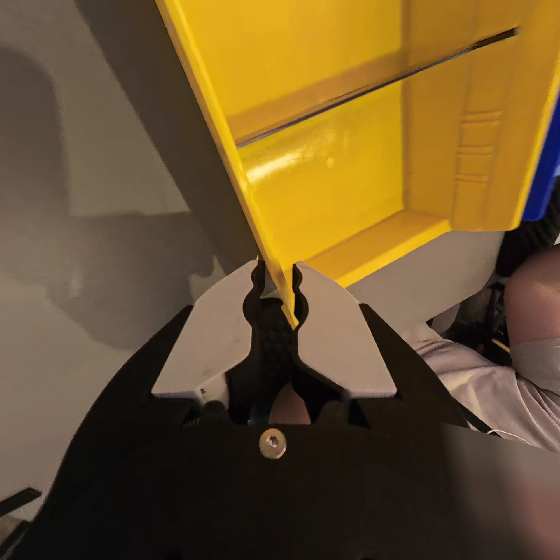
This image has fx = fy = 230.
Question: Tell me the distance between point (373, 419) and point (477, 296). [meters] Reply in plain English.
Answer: The actual distance between point (373, 419) and point (477, 296) is close to 2.391 m.

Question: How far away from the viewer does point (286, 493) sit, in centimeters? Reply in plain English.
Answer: Looking through the camera, point (286, 493) is about 4.3 cm away.

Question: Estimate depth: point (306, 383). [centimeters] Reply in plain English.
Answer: From the viewpoint of this photo, point (306, 383) is 7.1 cm away.

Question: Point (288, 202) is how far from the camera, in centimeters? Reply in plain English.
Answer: From the lens, point (288, 202) is about 22.2 cm away.

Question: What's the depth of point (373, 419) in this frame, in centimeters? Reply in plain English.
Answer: From the lens, point (373, 419) is about 5.8 cm away.

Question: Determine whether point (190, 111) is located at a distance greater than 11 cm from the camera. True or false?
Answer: true

